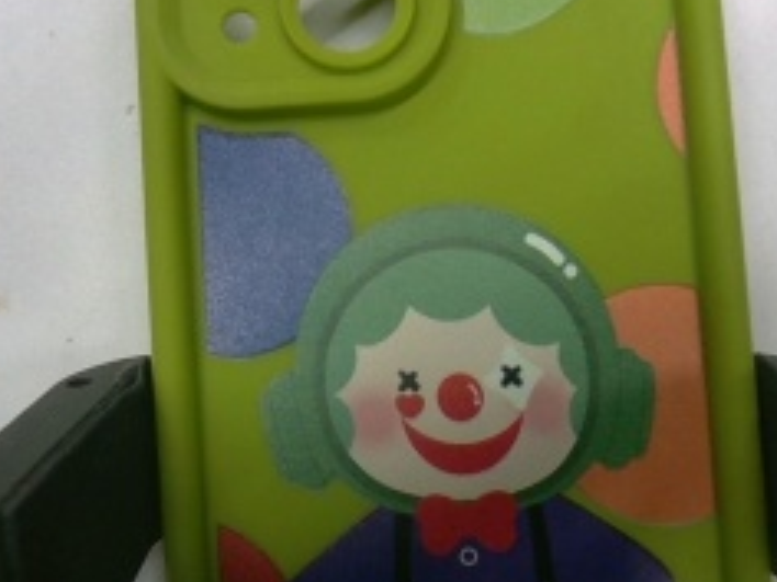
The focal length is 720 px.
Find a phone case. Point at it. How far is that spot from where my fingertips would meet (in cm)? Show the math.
Where the fingertips would meet: pixel (453, 383), depth ≈ 11.2 cm
Phone case: pixel (459, 402), depth ≈ 8.1 cm
Ahead = object depth − fingertip depth = 8.1 − 11.2 = -3.1 cm
Right of the fingertips ≈ -0.2 cm
Down from the fingertips ≈ 0.0 cm
Distance = √(ahead² + right² + down²) = √((-3.1)² + (-0.2)² + 0.0²) = 3.1 cm
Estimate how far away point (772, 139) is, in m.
0.104
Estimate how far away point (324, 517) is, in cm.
8.2
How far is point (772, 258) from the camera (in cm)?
10.3
